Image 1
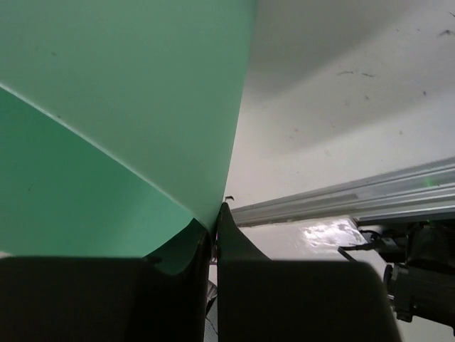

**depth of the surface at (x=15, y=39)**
7.4 cm

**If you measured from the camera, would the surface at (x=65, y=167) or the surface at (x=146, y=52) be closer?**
The surface at (x=146, y=52)

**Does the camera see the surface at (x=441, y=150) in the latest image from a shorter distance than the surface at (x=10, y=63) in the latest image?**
Nope

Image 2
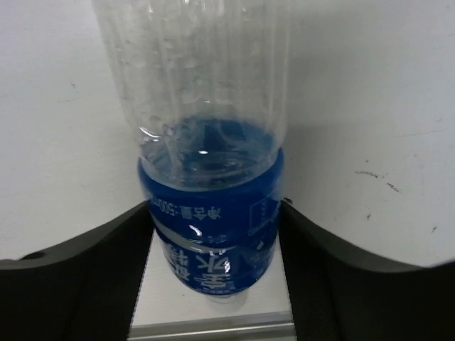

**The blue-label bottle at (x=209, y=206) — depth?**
10.3 cm

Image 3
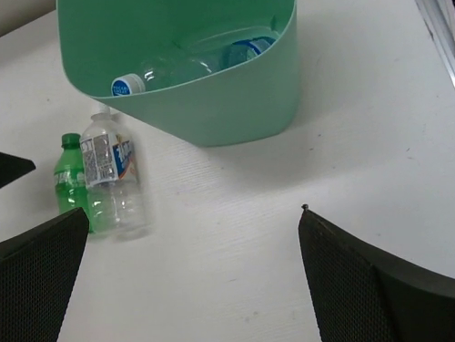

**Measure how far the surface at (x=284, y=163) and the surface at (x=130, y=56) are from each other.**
24.7 cm

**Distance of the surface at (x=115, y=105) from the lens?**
30.0 cm

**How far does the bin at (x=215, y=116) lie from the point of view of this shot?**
36.7 cm

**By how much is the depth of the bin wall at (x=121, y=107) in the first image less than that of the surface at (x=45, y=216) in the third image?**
49.8 cm

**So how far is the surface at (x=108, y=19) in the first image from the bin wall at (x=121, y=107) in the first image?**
3.1 cm

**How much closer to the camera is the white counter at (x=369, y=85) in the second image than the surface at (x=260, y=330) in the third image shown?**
34.2 cm

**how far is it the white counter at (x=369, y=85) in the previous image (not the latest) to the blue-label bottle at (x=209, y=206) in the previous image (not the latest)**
10.2 cm

